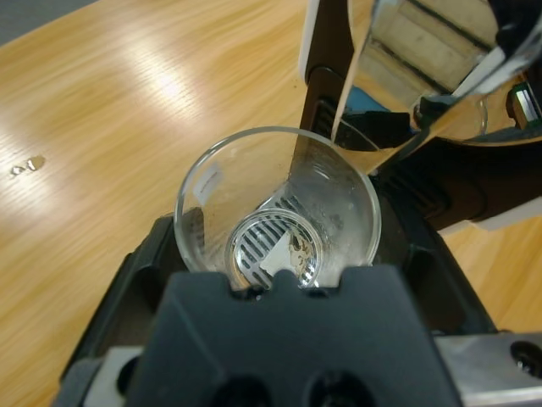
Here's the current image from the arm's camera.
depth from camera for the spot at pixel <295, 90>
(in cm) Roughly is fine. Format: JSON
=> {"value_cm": 26}
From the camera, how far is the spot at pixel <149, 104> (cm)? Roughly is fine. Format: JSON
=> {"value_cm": 24}
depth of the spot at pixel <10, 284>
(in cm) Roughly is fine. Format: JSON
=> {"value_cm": 17}
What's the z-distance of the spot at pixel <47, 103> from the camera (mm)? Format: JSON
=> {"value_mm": 227}
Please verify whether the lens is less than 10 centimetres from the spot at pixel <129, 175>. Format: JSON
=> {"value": false}
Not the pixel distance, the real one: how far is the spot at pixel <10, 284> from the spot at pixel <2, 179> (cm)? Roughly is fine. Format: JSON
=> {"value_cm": 9}
